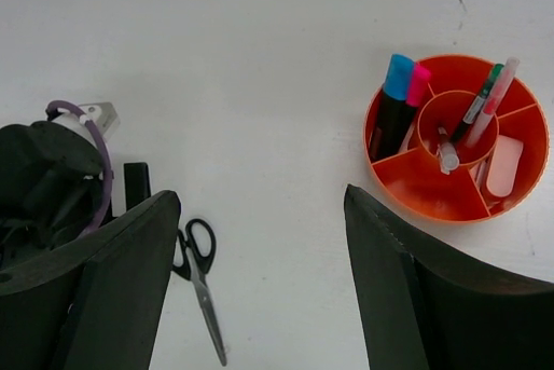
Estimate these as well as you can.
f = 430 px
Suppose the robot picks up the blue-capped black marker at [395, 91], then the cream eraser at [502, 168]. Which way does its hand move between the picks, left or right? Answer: right
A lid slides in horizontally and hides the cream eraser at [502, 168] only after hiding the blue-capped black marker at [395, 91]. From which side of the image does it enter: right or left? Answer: left
